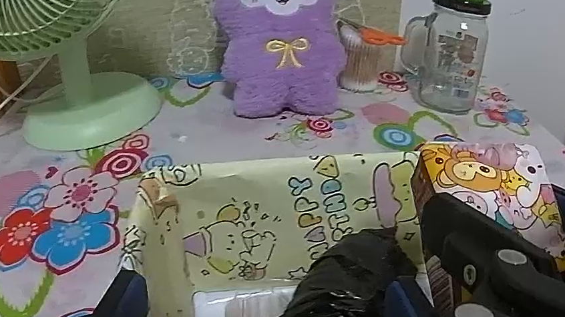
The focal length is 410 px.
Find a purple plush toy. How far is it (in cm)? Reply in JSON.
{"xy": [275, 37], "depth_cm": 41.7}
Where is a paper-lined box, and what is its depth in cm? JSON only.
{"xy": [159, 304], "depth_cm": 16.4}
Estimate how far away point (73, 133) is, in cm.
39.5
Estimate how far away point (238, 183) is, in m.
0.20
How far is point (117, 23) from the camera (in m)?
0.51
